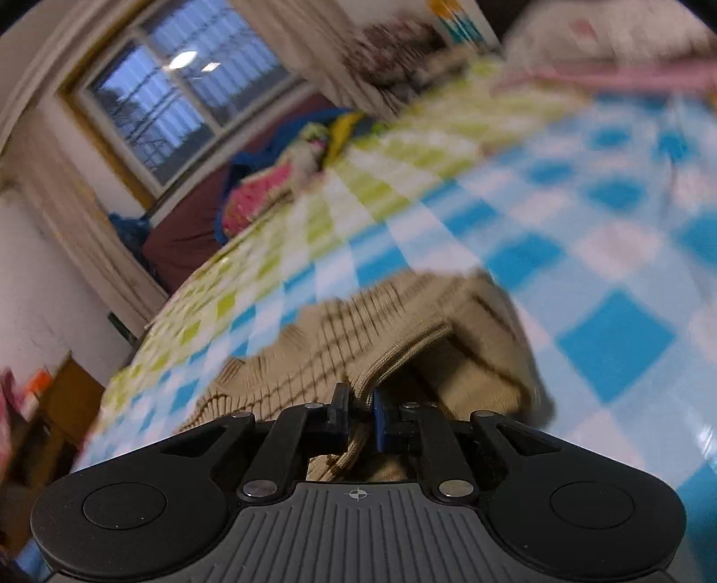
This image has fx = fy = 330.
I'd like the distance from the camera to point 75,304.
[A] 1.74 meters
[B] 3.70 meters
A
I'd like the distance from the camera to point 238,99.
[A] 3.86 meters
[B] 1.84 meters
B
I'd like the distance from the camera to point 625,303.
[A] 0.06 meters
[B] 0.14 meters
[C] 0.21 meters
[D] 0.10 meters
B
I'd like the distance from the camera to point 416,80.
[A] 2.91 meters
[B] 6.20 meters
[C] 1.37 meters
C
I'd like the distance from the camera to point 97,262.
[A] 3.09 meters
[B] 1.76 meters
B
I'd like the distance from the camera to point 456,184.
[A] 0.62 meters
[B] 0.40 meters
B
